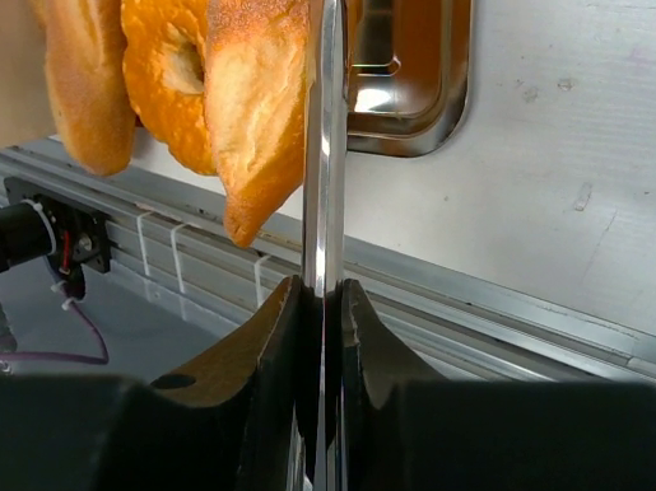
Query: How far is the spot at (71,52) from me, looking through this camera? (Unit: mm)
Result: 331
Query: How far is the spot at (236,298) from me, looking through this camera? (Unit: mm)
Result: 419
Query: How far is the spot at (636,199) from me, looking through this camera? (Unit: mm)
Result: 209
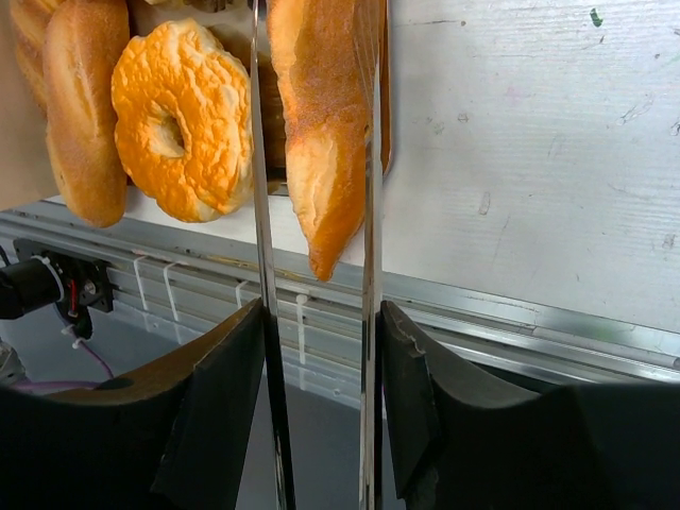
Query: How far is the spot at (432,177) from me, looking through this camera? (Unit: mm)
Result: 258
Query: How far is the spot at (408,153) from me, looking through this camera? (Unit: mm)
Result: 260
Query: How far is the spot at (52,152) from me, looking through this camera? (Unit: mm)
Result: 352
